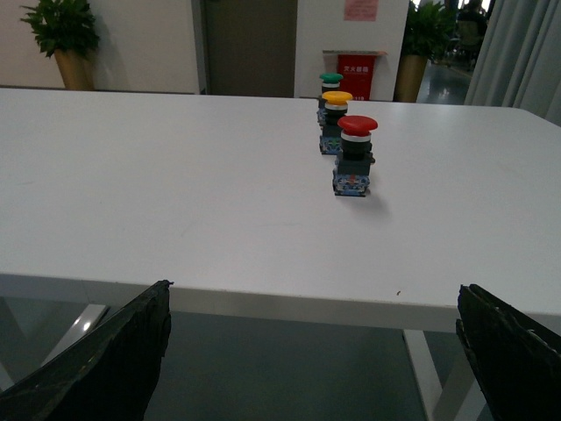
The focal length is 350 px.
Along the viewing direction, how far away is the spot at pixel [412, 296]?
9.4 in
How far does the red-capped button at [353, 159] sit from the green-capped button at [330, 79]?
10.8 in
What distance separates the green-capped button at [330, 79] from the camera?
22.0 in
